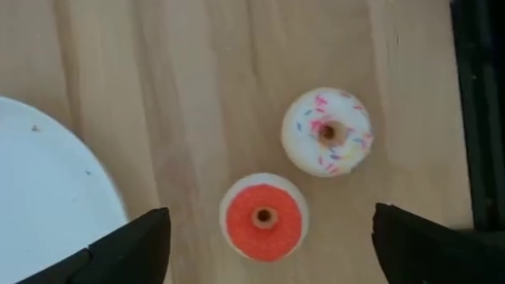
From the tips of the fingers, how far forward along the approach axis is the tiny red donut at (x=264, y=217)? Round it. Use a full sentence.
Along where the gripper points, the separation between its tips and the tiny red donut at (x=264, y=217) is 0.06 meters.
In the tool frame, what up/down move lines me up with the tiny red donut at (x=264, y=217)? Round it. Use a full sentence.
The TCP, moving up or down in the gripper's own frame to center on the tiny red donut at (x=264, y=217), needs to go 0.04 meters down.
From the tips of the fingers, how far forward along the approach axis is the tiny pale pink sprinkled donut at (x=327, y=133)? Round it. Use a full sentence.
Along where the gripper points, the separation between its tips and the tiny pale pink sprinkled donut at (x=327, y=133) is 0.08 meters.
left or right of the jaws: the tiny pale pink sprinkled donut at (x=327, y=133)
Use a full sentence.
The tiny pale pink sprinkled donut at (x=327, y=133) lies to the gripper's right.
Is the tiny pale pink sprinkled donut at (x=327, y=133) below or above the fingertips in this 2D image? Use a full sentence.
In the 2D image, the tiny pale pink sprinkled donut at (x=327, y=133) is above the fingertips.
